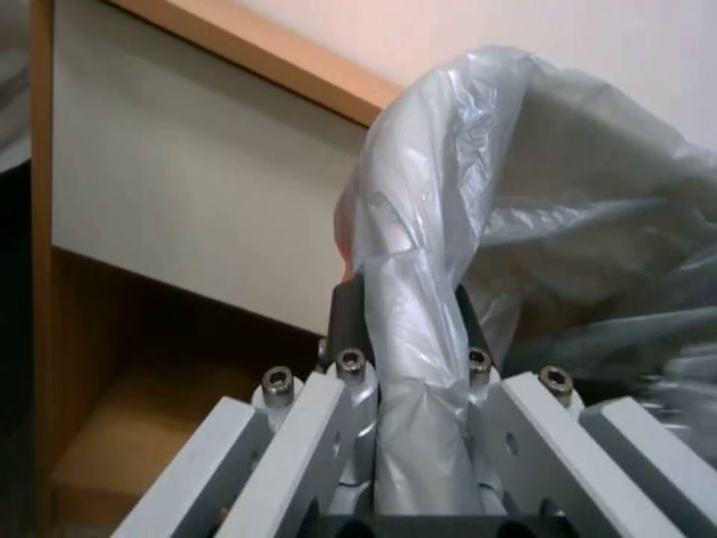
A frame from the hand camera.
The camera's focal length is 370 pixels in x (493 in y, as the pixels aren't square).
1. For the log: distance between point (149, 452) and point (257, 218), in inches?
Roughly 11.8 inches
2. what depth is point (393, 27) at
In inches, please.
Roughly 21.6 inches
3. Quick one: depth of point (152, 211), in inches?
Roughly 10.7 inches
